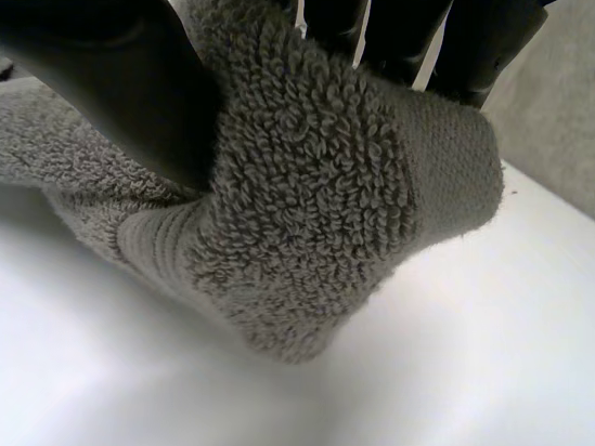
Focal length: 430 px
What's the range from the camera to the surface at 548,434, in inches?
12.7 in.

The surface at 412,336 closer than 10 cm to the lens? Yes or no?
No.

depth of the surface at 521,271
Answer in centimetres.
45.0 cm.

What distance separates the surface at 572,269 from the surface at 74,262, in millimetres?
496 mm.

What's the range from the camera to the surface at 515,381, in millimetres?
345 mm.

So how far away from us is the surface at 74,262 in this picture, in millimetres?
287 mm.

